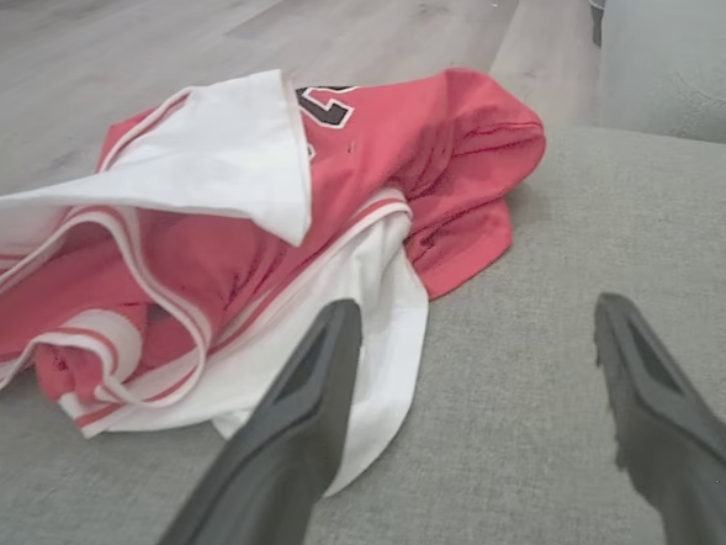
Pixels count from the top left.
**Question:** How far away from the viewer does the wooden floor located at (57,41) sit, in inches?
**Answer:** Around 65 inches.

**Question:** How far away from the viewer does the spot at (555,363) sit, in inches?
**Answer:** Around 9 inches.

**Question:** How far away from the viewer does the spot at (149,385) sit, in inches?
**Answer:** Around 9 inches.

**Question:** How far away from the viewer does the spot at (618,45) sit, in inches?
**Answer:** Around 37 inches.

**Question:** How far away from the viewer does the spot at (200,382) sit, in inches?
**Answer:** Around 9 inches.

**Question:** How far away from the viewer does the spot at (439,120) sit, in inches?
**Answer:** Around 11 inches.

